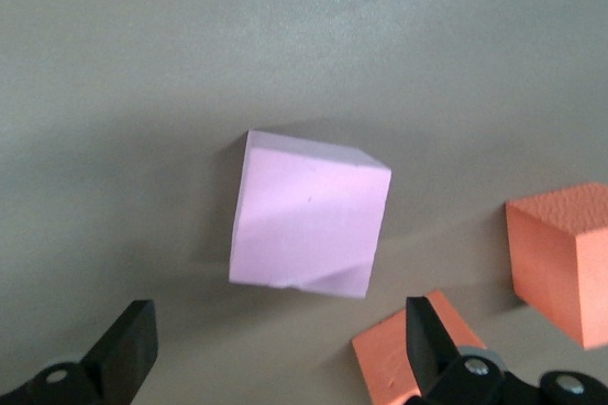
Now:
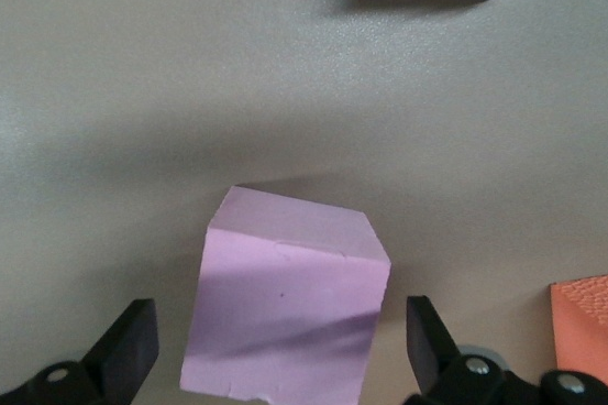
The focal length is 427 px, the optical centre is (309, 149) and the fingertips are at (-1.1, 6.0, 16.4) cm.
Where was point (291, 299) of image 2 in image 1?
[316, 202]
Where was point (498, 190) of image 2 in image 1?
[464, 128]
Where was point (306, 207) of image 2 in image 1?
[313, 143]
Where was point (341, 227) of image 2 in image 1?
[346, 153]
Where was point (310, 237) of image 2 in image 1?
[326, 157]
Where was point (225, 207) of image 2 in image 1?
[253, 139]
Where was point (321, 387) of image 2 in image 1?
[341, 272]
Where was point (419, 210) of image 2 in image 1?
[403, 145]
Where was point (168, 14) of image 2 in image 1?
out of view
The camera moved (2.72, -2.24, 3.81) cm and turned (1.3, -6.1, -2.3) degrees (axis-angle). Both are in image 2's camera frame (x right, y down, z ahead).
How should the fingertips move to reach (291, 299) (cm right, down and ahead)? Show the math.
Match in image 1: (316, 202)
Lens distortion: small
With the camera's turn undone = (316, 202) rotated by (-1.3, 6.1, 2.3) degrees = (359, 213)
Parallax in y = 213 − 299 = -86 px
Pixels from centre = 213 − 149 = 64 px
Depth = (focal length × move down − pixels from centre × move ahead) ÷ parallax = (427 × (-2.24) − 64 × 3.81) ÷ (-86) = (-956.48 − 243.84) ÷ (-86) = -1200.32 ÷ (-86) = 14.0 cm
Right of the camera = (x − centre x) × depth ÷ focal length = (291 − 309) × 14.0 ÷ 427 = -0.6 cm
Down from the camera = (y − centre y) × depth ÷ focal length = (299 − 149) × 14.0 ÷ 427 = 4.9 cm
Offset = (right, down, depth) − fingertips = (-0.6, 4.9, 14.0) − (-1.1, 6.0, 16.4) = (0.5, -1.1, -2.4) cm
Between the fingers? maybe
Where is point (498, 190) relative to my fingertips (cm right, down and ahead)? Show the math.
Match in image 1: (464, 128)
Lens distortion: small
With the camera's turn undone = (464, 128) rotated by (-1.3, 6.1, 2.3) degrees = (518, 144)
Parallax in y = 144 − 190 = -46 px
Pixels from centre = 144 − 149 = -5 px
Depth = (focal length × move down − pixels from centre × move ahead) ÷ parallax = (427 × (-2.24) − (-5) × 3.81) ÷ (-46) = (-956.48 − (-19.05)) ÷ (-46) = -937.43 ÷ (-46) = 20.4 cm
Right of the camera = (x − centre x) × depth ÷ focal length = (498 − 309) × 20.4 ÷ 427 = 9.0 cm
Down from the camera = (y − centre y) × depth ÷ focal length = (190 − 149) × 20.4 ÷ 427 = 2.0 cm
Offset = (right, down, depth) − fingertips = (9.0, 2.0, 20.4) − (-1.1, 6.0, 16.4) = (10.1, -4.0, 4.0) cm
Between the fingers? no
